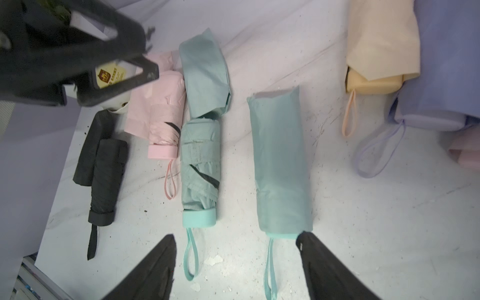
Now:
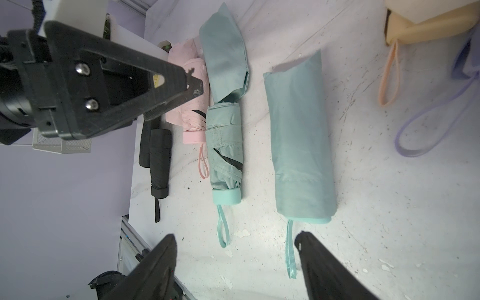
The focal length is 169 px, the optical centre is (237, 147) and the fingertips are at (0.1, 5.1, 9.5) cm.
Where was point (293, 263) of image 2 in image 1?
[274, 284]
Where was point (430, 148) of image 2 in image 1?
[378, 171]
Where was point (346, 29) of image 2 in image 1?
[316, 75]
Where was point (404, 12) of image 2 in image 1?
[361, 71]
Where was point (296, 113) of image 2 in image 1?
[281, 134]
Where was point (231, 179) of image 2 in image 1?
[208, 198]
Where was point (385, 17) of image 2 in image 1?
[345, 71]
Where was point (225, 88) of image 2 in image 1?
[205, 105]
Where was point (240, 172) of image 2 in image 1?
[217, 191]
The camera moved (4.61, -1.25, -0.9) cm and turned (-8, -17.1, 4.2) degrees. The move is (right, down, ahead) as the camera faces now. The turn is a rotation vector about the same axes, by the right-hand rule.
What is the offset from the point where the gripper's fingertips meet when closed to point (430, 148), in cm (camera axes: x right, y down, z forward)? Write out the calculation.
Same point in image 1: (378, 171)
Lens distortion: small
Without the rotation = (378, 171) rotated by (8, 17.1, -4.2) degrees = (496, 135)
Parallax in x = 496 - 430 = 66 px
Pixels from centre = 496 - 237 = 259 px
Depth = (focal length * move right - pixels from centre * move ahead) / parallax = (169 * 4.61 - 259 * (-0.9)) / 66 = (779.09 - (-233.1)) / 66 = 1012.19 / 66 = 15.3 cm
Right of the camera ≈ 17.6 cm
Down from the camera ≈ 0.0 cm
From the fingertips = (right, down, depth) - fingertips = (17.6, 0.0, 15.3) - (0.1, 5.1, 9.5) = (17.5, -5.1, 5.8) cm
Is that point where the fingertips would close? no
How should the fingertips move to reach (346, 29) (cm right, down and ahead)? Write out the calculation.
Same point in image 1: (316, 75)
Lens distortion: small
Without the rotation = (316, 75) rotated by (8, 17.1, -4.2) degrees = (393, 14)
Parallax in x = 393 - 346 = 47 px
Pixels from centre = 393 - 237 = 156 px
Depth = (focal length * move right - pixels from centre * move ahead) / parallax = (169 * 4.61 - 156 * (-0.9)) / 47 = (779.09 - (-140.4)) / 47 = 919.49 / 47 = 19.6 cm
Right of the camera ≈ 12.8 cm
Down from the camera ≈ -12.9 cm
From the fingertips = (right, down, depth) - fingertips = (12.8, -12.9, 19.6) - (0.1, 5.1, 9.5) = (12.7, -18.0, 10.1) cm
Is that point where the fingertips would close? no
